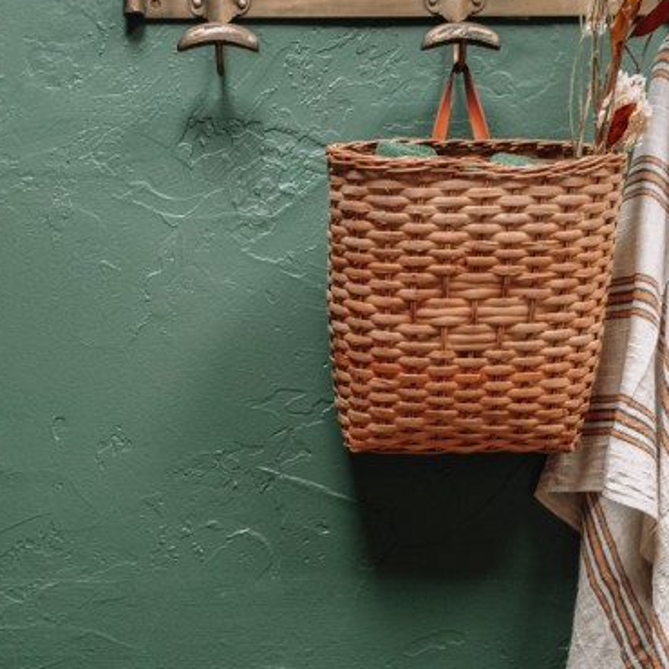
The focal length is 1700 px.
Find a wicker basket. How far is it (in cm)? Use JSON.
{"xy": [469, 292], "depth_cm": 124.5}
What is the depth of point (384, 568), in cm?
144.6
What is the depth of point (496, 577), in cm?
144.9
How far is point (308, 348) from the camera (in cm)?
143.5
